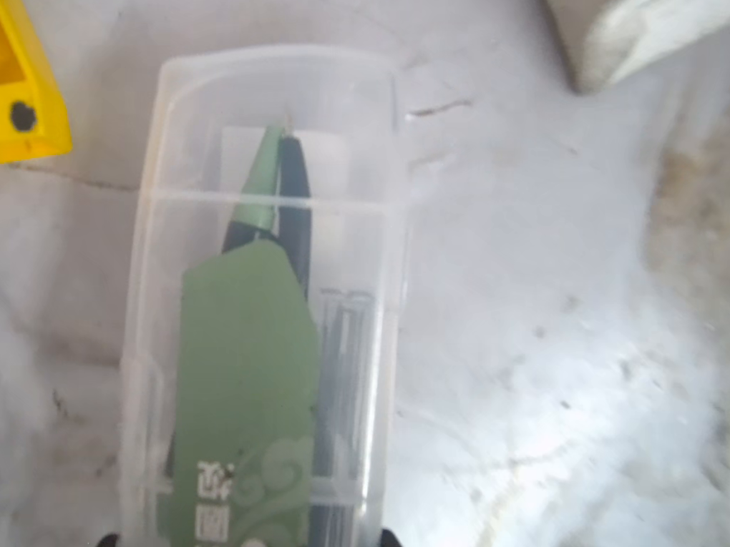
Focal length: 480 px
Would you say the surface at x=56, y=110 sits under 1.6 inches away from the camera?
No
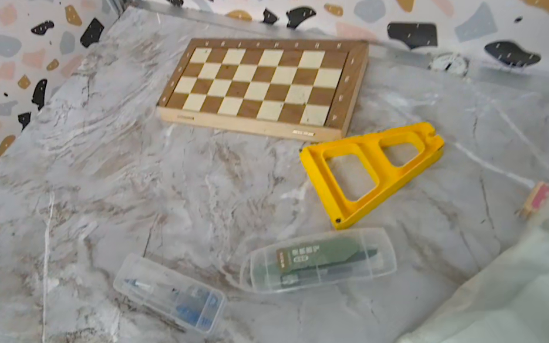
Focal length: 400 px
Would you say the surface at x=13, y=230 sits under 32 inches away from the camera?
Yes
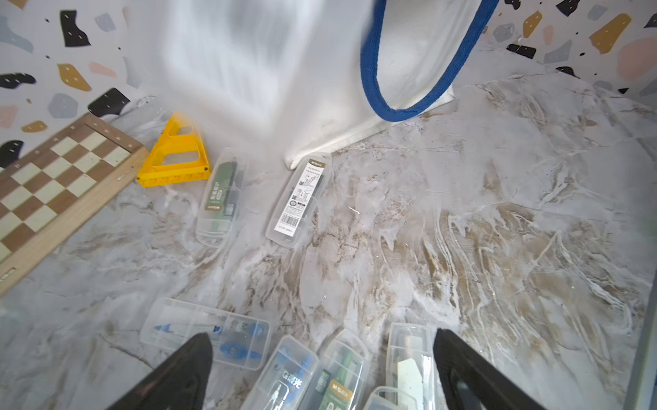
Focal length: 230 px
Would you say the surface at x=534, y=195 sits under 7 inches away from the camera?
No
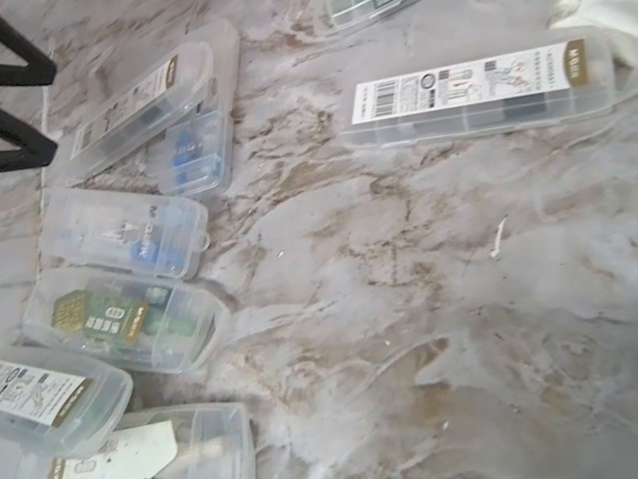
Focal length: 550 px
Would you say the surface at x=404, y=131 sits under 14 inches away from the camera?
Yes
